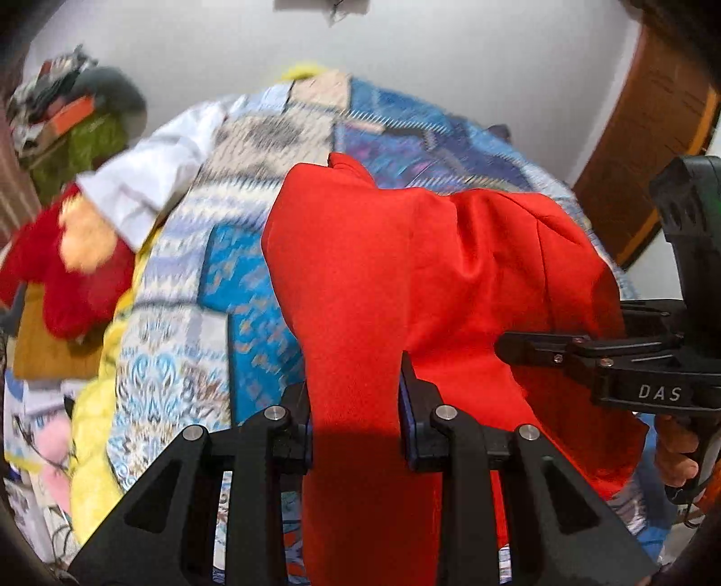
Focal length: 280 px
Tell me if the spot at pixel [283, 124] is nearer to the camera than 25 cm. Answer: no
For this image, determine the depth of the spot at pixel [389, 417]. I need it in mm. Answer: 85
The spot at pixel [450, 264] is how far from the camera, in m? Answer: 0.128
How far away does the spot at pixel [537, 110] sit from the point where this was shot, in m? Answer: 1.230
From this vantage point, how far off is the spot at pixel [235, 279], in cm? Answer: 27.5
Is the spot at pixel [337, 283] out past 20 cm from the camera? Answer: no
